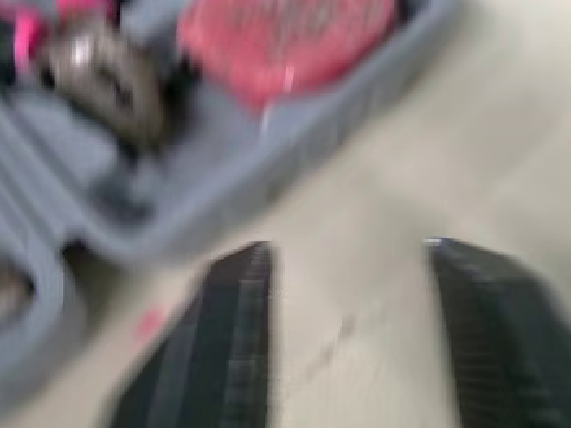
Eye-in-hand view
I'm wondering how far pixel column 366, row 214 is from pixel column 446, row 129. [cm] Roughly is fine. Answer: They're about 3cm apart.
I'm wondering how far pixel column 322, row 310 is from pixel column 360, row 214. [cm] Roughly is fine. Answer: They're about 3cm apart.
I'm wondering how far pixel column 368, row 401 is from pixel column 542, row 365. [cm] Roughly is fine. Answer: They're about 8cm apart.
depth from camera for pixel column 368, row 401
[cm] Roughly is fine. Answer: Approximately 14cm.
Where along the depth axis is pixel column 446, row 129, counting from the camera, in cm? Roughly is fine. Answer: Estimated at 17cm.
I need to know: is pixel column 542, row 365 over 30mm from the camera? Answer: yes
